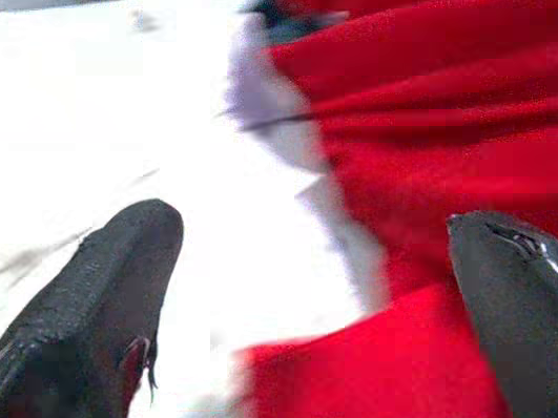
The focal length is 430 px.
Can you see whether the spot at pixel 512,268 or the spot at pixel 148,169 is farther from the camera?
the spot at pixel 148,169
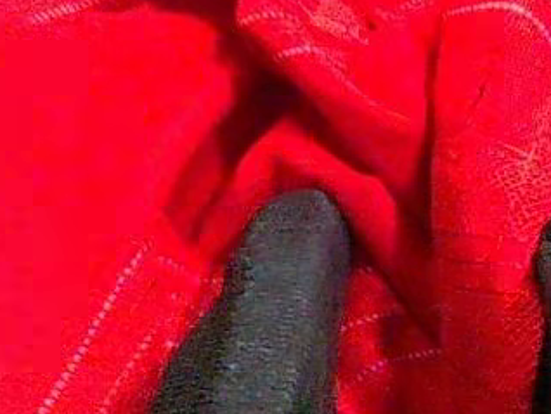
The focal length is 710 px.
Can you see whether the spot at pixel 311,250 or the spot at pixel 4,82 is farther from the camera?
the spot at pixel 4,82
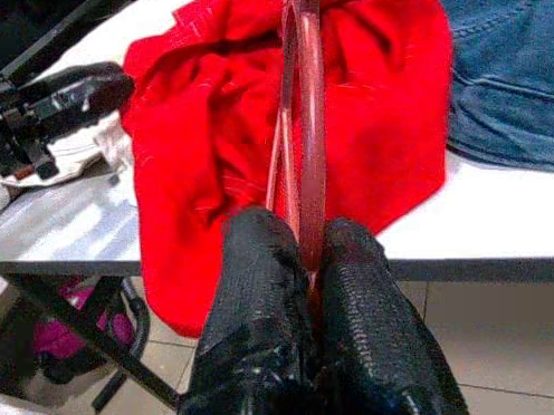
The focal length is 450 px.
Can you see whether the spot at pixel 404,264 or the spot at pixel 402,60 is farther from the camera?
the spot at pixel 402,60
